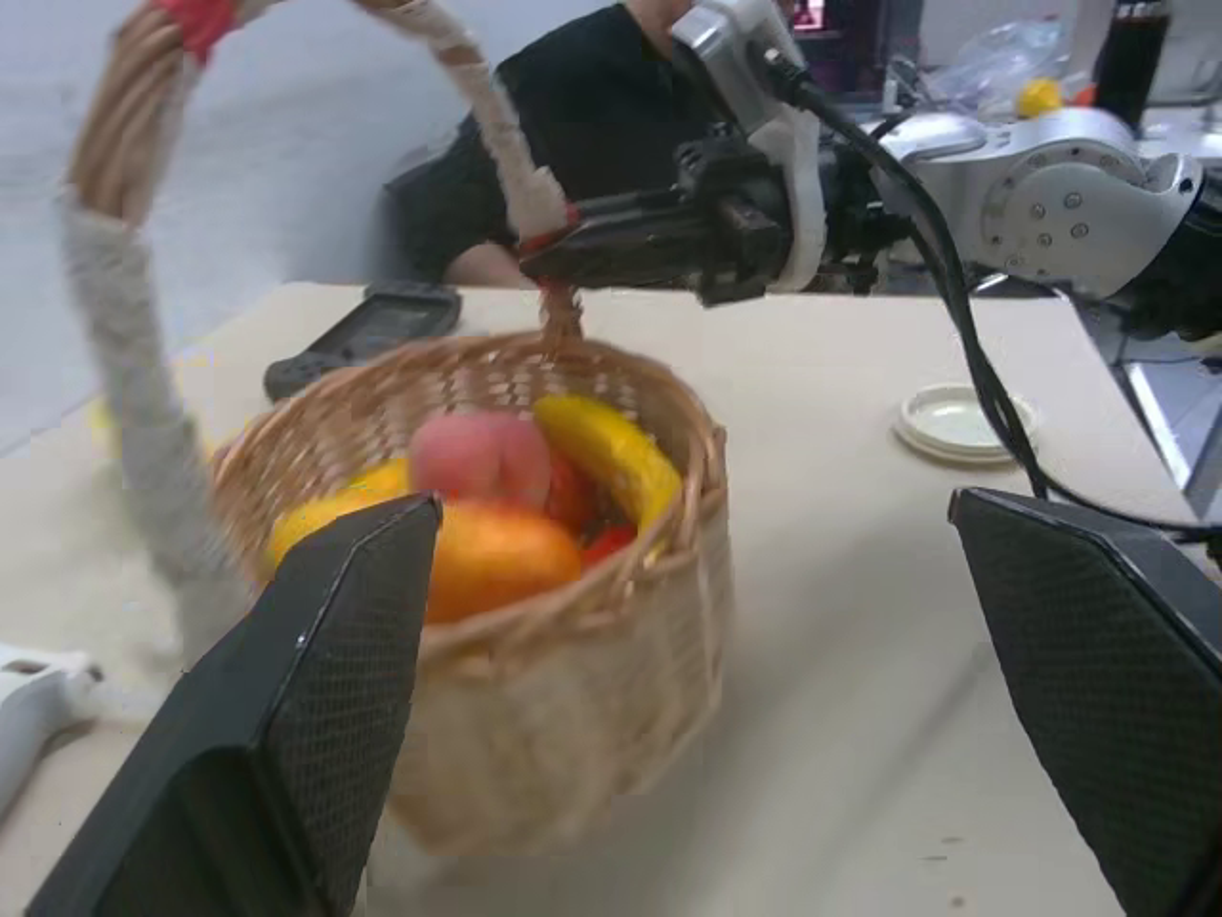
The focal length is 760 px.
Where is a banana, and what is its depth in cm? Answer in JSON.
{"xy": [602, 455], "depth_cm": 30.1}
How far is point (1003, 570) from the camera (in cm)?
9.1
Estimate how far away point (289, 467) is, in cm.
31.4
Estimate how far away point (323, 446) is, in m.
0.329
